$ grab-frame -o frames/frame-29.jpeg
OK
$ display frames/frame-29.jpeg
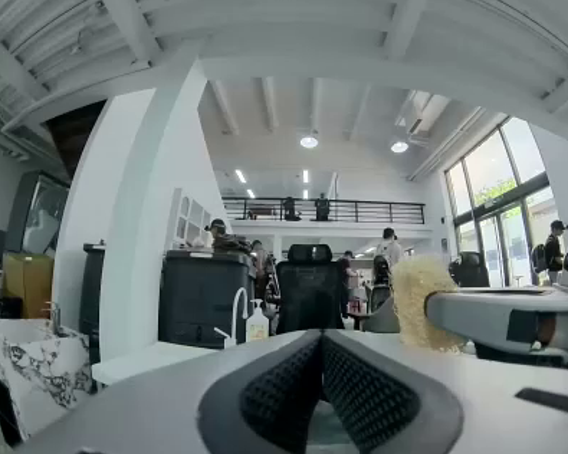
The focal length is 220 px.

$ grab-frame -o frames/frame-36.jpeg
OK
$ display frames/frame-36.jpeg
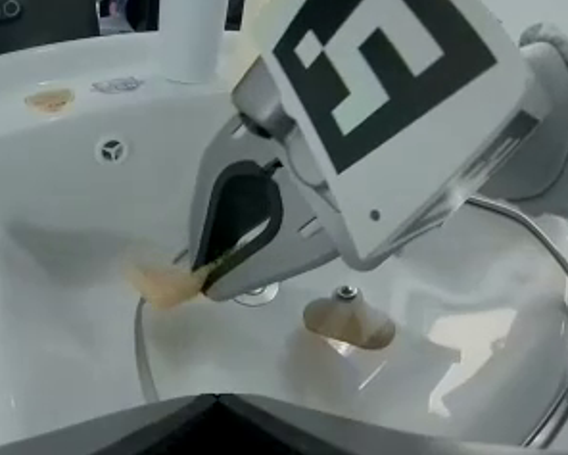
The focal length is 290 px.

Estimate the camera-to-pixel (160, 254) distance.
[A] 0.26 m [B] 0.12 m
A
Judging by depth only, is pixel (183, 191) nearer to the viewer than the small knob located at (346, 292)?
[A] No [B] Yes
A
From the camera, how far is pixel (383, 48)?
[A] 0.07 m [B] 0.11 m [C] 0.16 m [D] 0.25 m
A
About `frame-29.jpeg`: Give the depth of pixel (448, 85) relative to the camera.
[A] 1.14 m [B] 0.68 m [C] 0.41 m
A
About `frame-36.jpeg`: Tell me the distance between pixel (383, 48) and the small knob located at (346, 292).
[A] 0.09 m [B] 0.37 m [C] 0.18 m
C
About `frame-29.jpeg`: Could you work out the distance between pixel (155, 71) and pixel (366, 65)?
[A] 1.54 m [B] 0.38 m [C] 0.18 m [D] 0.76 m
A
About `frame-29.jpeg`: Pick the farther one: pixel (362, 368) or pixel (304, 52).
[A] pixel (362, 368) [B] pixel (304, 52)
B
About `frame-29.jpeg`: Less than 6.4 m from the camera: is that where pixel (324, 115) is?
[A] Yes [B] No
A
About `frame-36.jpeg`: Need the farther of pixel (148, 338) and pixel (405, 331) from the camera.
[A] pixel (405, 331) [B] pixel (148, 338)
A
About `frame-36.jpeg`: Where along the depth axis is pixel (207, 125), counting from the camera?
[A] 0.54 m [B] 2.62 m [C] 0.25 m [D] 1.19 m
C
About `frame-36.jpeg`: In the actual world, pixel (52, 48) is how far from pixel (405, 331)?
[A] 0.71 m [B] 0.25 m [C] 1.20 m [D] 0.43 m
D
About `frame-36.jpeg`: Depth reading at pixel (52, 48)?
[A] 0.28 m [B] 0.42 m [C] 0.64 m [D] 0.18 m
D
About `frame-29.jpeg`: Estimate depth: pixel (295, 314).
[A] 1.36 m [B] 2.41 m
A
